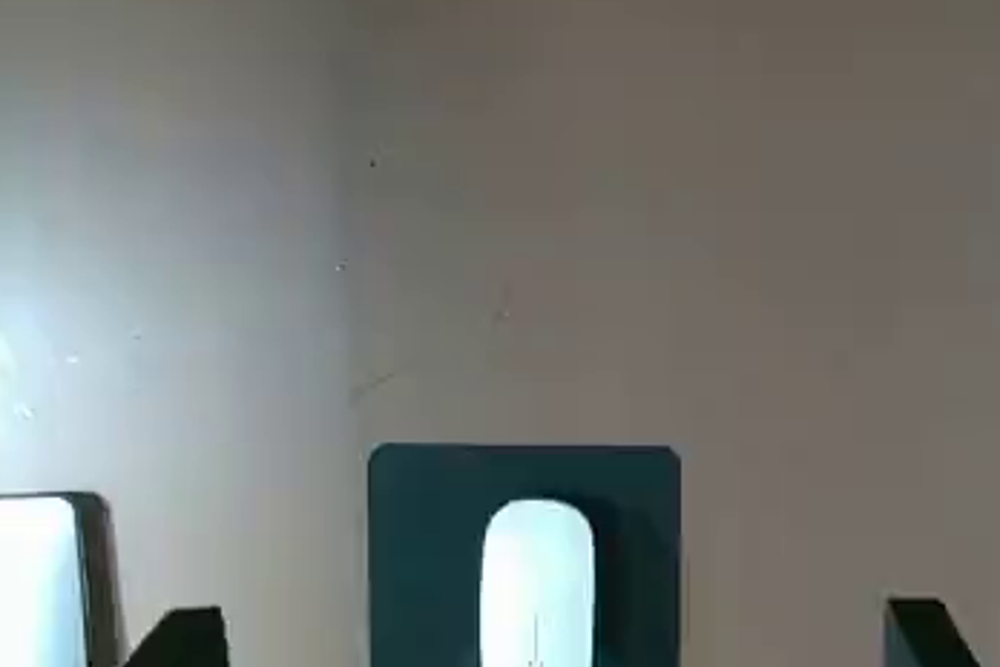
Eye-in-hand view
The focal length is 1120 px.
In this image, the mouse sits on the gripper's left.
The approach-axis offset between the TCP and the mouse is 0.388 m.
